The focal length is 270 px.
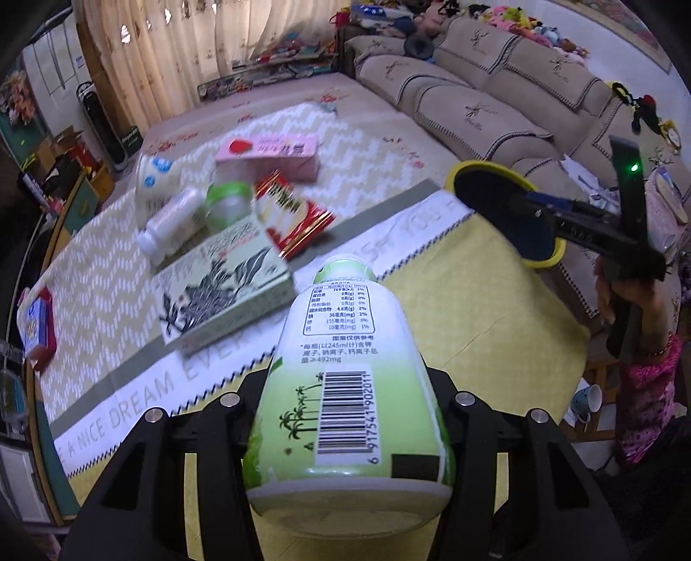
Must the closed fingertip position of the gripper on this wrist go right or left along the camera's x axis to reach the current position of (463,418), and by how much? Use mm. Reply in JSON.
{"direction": "right", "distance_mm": 37}

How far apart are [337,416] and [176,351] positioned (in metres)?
0.198

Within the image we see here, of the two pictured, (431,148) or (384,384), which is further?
(431,148)

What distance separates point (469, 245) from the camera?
0.838 ft

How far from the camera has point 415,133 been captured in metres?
1.269

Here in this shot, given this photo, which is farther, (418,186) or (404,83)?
(404,83)

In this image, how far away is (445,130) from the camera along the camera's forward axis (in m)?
1.111

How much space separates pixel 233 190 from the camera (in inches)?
8.68

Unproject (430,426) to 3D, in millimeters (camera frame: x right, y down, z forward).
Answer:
(24, 38, 62)

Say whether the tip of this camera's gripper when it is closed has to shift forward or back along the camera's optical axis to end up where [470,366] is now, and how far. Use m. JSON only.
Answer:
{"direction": "forward", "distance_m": 0.066}

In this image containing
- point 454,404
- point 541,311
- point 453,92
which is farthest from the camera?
point 453,92

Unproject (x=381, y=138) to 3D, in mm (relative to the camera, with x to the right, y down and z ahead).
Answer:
(203, -761, 1229)

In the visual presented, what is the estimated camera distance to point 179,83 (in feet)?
5.001

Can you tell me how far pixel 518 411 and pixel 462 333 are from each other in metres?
0.092

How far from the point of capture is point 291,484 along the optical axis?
0.156 ft

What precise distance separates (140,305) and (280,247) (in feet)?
0.530

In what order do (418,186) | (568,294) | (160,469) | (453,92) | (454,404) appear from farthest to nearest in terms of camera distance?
(453,92), (568,294), (418,186), (454,404), (160,469)

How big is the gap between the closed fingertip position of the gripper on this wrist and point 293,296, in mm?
93

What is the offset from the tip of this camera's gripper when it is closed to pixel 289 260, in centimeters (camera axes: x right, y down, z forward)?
(-4.9, -5.6, 11.0)

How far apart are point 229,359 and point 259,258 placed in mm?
86

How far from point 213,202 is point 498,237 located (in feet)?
0.992

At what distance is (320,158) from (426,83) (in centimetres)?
135.7

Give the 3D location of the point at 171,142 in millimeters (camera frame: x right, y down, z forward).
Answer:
(-1163, -962, 1336)

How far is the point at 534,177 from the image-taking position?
76.9 centimetres

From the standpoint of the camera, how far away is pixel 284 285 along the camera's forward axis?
19.7cm

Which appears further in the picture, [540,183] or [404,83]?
[404,83]

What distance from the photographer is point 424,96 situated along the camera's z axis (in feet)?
3.690
